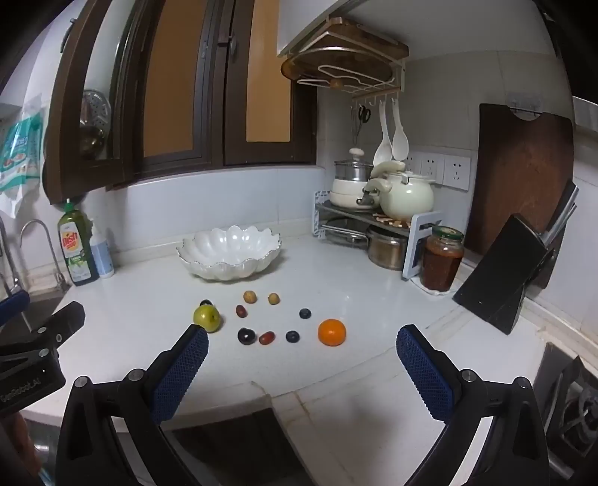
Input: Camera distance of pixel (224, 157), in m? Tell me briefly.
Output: Seen from the camera, pixel (224, 157) lies at a depth of 0.704 meters.
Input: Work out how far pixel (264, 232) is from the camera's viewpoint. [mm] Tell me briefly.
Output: Along the camera's viewing axis, pixel (264, 232) is 682 millimeters out.
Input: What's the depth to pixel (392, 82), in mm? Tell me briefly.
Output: The camera sees pixel (392, 82) at a depth of 483 millimeters.
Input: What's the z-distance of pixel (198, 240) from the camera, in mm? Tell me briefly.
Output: Relative to the camera, pixel (198, 240) sits at a depth of 637 millimeters.
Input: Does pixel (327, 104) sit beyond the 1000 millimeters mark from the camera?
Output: No
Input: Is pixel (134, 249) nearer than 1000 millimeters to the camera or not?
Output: Yes
